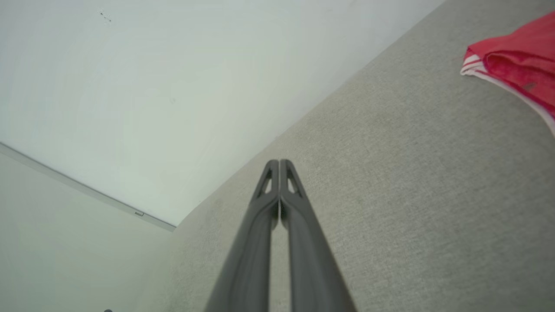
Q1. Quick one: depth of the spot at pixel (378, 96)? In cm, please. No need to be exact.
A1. 31 cm

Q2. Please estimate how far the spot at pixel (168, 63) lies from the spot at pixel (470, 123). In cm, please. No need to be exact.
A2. 69 cm

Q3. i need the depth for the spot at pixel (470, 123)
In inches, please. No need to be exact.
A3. 7 in

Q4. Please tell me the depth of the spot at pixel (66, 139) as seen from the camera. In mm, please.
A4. 799 mm

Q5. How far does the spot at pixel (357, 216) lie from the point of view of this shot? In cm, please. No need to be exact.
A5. 22 cm

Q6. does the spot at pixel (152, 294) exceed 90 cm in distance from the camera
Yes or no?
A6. No

